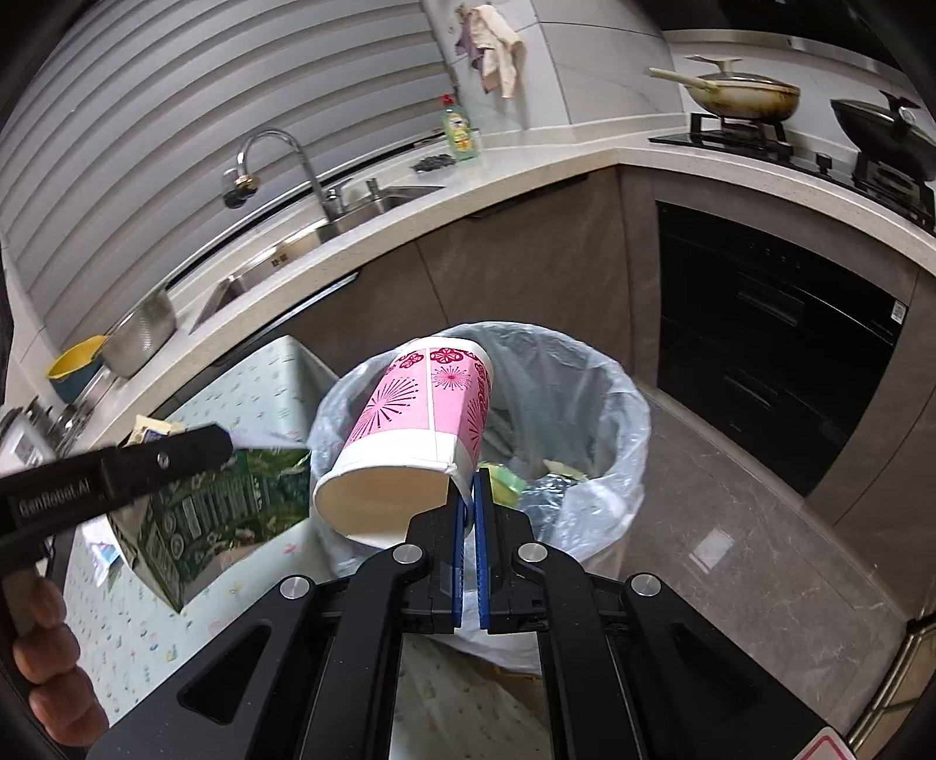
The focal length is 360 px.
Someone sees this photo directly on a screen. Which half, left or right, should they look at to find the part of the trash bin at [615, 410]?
right
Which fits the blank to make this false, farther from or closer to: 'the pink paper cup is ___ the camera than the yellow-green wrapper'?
farther from
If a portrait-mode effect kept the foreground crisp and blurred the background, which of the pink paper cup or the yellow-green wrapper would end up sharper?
the pink paper cup
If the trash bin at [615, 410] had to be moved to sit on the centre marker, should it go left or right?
left
